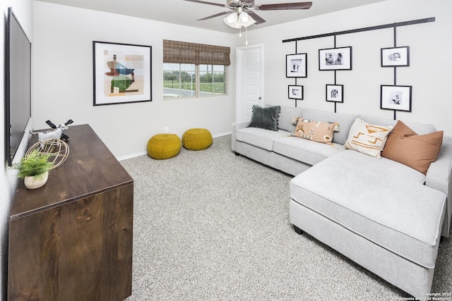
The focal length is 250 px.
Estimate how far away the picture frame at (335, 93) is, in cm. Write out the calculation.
Edge pixels: (334, 84), (334, 102)
True size ≈ 29.2 cm
Size in pixels = 102 − 84 = 18 px
Distance = focal length × true size / size in pixels = 250 × 29.2 / 18 = 405.6 cm
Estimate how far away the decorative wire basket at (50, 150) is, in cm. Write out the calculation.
Edge pixels: (25, 153), (69, 153)
True size ≈ 36.3 cm
Size in pixels = 69 − 25 = 44 px
Distance = focal length × true size / size in pixels = 250 × 36.3 / 44 = 206.2 cm
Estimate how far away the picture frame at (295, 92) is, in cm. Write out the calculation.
Edge pixels: (287, 92), (303, 92)
True size ≈ 28.5 cm
Size in pixels = 303 − 287 = 16 px
Distance = focal length × true size / size in pixels = 250 × 28.5 / 16 = 445.3 cm
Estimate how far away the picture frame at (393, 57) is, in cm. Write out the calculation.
Edge pixels: (380, 56), (409, 56)
True size ≈ 37.6 cm
Size in pixels = 409 − 380 = 29 px
Distance = focal length × true size / size in pixels = 250 × 37.6 / 29 = 324.1 cm
